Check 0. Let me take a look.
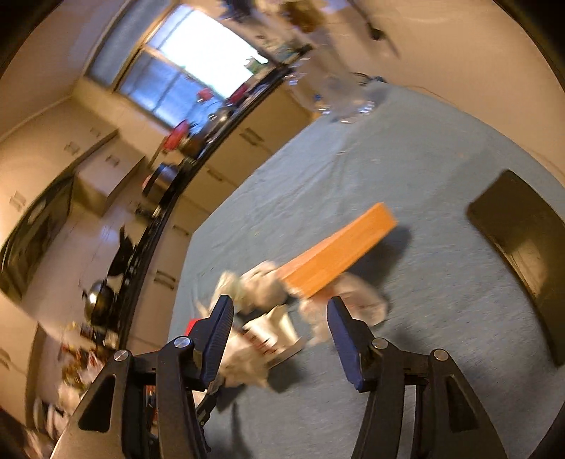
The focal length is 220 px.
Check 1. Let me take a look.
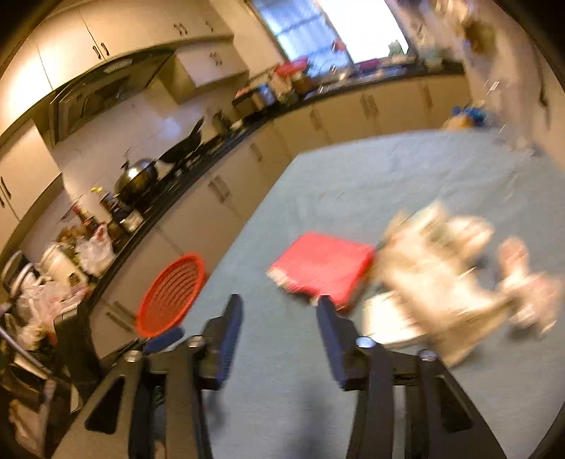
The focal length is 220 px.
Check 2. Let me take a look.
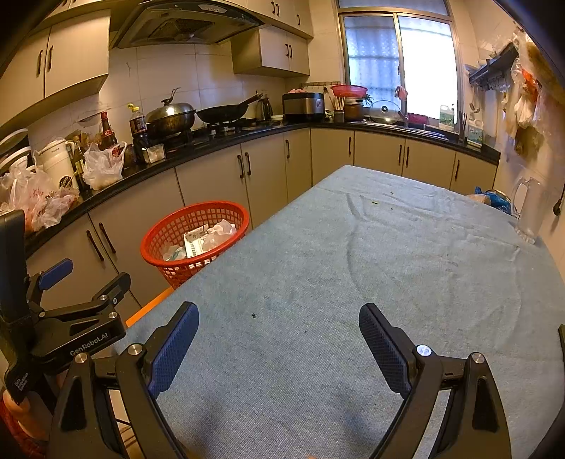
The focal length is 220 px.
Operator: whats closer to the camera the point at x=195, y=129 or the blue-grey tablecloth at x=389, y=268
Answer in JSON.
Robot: {"result": "blue-grey tablecloth at x=389, y=268"}
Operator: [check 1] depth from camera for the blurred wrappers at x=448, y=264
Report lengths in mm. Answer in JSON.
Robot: {"result_mm": 120}
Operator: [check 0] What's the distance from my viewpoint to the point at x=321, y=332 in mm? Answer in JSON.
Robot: {"result_mm": 162}
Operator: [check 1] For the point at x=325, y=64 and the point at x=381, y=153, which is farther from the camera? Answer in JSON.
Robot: {"result": "point at x=325, y=64"}
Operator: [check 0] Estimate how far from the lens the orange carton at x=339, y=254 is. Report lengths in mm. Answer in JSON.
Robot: {"result_mm": 155}
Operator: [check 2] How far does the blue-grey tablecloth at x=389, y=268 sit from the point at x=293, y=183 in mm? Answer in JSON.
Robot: {"result_mm": 1361}
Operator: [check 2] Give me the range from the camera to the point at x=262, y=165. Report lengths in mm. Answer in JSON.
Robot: {"result_mm": 1191}
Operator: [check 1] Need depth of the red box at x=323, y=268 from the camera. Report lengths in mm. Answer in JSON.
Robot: {"result_mm": 236}
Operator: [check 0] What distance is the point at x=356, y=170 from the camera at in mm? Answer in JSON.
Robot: {"result_mm": 275}
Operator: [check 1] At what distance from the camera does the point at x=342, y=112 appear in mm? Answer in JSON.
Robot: {"result_mm": 1176}
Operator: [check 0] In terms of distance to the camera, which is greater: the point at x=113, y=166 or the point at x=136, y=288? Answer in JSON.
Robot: {"result": "point at x=113, y=166"}
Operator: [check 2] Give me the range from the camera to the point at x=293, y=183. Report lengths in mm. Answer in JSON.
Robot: {"result_mm": 1531}
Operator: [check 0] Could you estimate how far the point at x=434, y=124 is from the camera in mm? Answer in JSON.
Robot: {"result_mm": 203}
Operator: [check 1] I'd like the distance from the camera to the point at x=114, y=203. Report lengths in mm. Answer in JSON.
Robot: {"result_mm": 772}
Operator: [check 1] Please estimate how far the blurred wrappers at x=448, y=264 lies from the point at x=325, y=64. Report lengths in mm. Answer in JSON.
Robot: {"result_mm": 1989}
